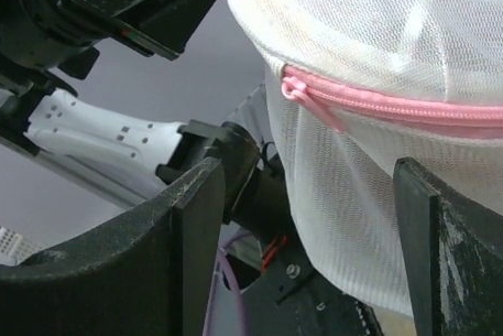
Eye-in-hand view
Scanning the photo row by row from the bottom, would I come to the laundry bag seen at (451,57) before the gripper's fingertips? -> No.
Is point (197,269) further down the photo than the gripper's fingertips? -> Yes.
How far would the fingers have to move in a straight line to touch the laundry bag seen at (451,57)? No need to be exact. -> 54 millimetres.
